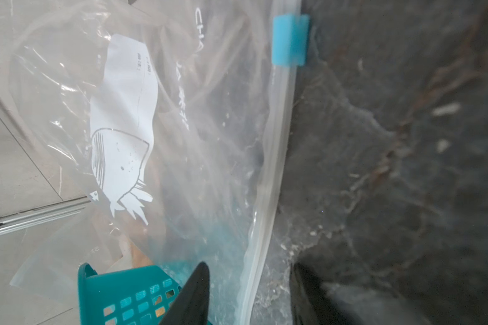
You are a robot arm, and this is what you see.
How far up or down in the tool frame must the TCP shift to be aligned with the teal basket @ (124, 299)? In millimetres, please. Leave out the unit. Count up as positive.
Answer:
-123
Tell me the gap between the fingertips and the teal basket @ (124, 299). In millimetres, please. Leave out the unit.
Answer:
186
